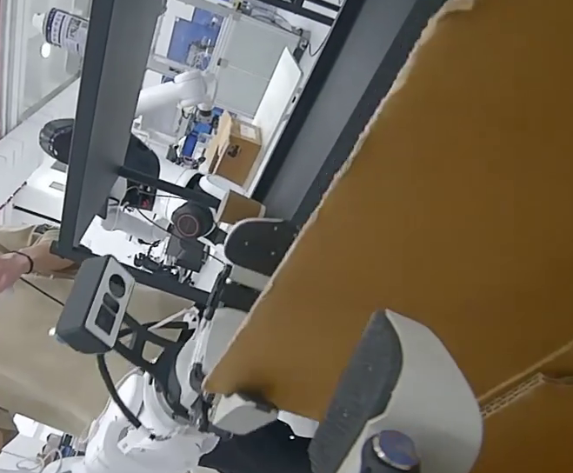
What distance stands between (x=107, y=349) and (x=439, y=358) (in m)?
0.229

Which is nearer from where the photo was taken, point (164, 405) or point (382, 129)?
point (382, 129)

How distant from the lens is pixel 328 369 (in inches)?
7.88

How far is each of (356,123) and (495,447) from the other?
0.397m

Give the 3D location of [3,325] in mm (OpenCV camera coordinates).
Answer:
(-511, 162, 660)

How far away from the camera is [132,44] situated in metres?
0.608

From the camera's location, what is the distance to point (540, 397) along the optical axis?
199 millimetres

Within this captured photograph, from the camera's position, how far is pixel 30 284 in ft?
2.316

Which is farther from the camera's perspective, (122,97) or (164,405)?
(122,97)

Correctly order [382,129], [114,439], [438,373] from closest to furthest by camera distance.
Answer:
1. [438,373]
2. [382,129]
3. [114,439]

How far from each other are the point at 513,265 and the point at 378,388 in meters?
0.097

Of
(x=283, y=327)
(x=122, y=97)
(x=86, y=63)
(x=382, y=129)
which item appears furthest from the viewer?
(x=122, y=97)

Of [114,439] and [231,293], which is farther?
[114,439]

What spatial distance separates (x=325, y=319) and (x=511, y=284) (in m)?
0.065

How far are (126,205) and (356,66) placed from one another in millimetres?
979

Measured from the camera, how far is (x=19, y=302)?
684 mm

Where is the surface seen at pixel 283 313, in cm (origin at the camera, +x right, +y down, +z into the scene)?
(-0.1, 3.3, 17.6)

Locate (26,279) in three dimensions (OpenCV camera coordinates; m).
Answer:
(-0.487, 0.081, 0.705)

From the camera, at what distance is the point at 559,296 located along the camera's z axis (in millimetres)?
170

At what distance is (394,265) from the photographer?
0.527 ft

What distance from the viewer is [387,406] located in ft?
0.258

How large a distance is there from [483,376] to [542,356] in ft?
0.077

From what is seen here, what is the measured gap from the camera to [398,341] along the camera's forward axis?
0.090 meters
